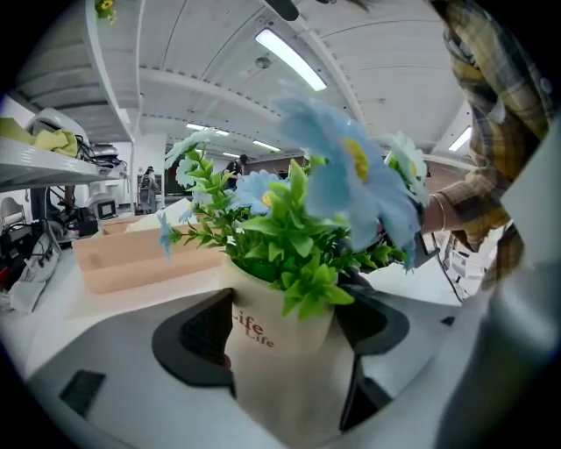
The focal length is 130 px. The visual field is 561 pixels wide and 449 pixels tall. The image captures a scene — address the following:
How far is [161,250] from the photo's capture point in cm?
14.1

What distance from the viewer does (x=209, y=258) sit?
19.6cm

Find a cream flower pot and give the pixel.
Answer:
(285, 326)
